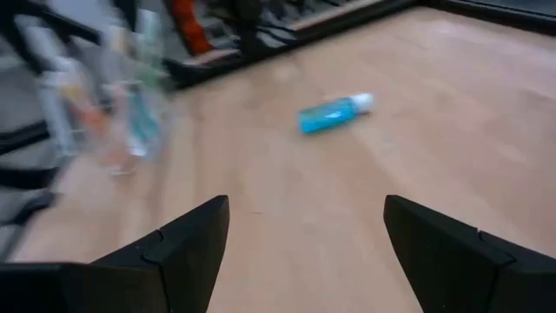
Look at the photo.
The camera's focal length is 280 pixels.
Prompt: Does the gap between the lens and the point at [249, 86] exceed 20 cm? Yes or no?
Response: yes

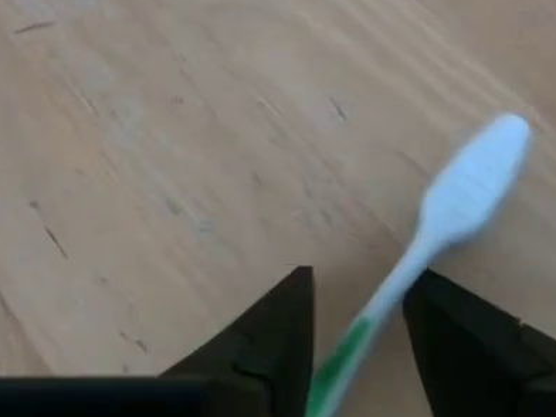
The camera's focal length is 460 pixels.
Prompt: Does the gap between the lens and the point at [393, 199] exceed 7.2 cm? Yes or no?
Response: yes

